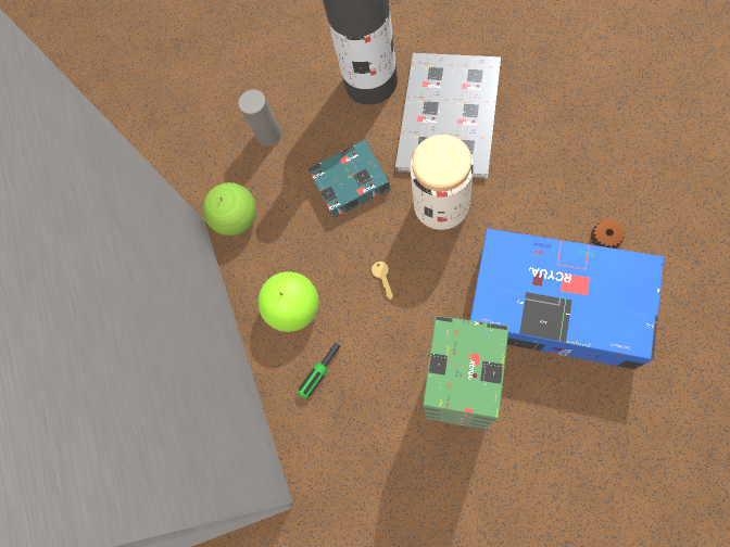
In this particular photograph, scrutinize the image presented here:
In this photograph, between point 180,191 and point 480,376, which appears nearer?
point 480,376

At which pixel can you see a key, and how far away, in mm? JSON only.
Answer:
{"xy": [381, 275], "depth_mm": 824}

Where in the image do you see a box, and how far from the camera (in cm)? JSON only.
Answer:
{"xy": [570, 297], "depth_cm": 72.0}

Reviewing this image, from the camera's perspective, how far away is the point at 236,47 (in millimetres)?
957

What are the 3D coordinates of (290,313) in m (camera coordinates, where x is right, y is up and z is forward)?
(-0.090, -0.047, 0.761)

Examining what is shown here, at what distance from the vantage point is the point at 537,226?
823 millimetres

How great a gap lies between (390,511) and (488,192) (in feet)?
1.37

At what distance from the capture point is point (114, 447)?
38.2 cm

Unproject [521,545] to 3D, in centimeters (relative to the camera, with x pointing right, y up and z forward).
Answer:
(17.4, -30.3, 71.9)

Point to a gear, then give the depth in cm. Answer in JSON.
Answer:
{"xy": [609, 230], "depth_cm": 79.6}

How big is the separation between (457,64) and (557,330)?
0.40 m

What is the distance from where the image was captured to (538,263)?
0.74 metres

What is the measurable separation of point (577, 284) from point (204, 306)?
1.372 feet

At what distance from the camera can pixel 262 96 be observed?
82.2 cm

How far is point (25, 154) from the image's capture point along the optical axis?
415mm

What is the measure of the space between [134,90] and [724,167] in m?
0.82

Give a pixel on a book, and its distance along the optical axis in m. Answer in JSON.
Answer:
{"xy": [450, 105], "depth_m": 0.872}

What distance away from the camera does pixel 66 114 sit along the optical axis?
51.8 centimetres

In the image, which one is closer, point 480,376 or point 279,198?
point 480,376

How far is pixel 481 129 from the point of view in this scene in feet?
2.81

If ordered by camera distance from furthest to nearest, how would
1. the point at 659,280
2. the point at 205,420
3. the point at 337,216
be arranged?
the point at 337,216, the point at 659,280, the point at 205,420
